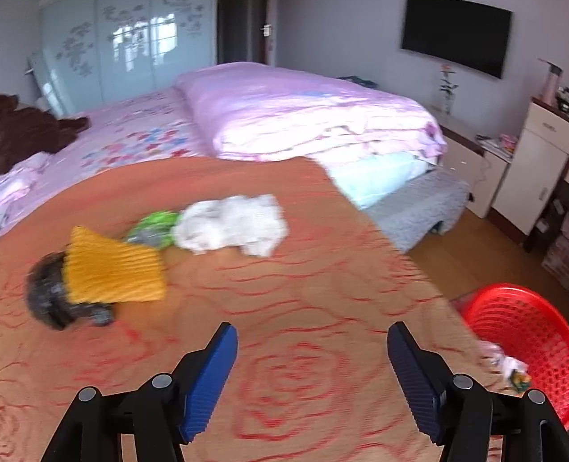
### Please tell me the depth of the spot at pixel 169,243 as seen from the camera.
23.9 cm

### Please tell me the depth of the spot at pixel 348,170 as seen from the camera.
77.0 cm

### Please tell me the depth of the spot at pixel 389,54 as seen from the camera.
192.8 cm

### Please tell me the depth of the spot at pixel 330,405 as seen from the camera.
13.5 cm

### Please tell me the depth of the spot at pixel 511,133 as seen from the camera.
123.6 cm

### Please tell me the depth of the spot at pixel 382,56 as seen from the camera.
201.1 cm

